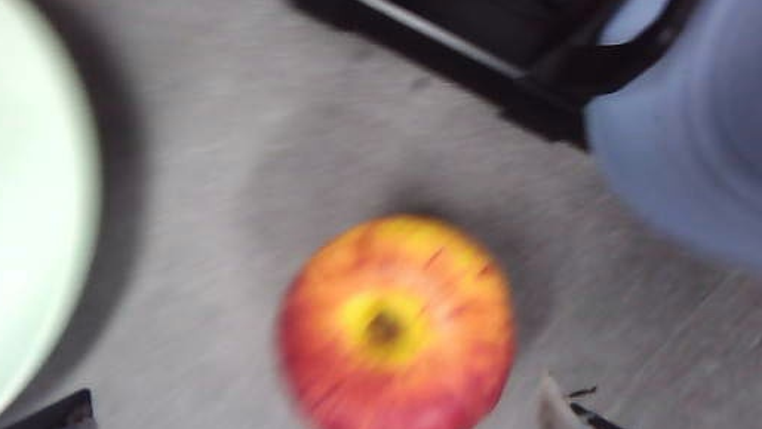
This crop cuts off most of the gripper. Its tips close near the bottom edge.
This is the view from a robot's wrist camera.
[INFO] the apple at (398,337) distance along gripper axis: 5.0 cm
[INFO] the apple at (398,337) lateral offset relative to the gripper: 2.1 cm to the right
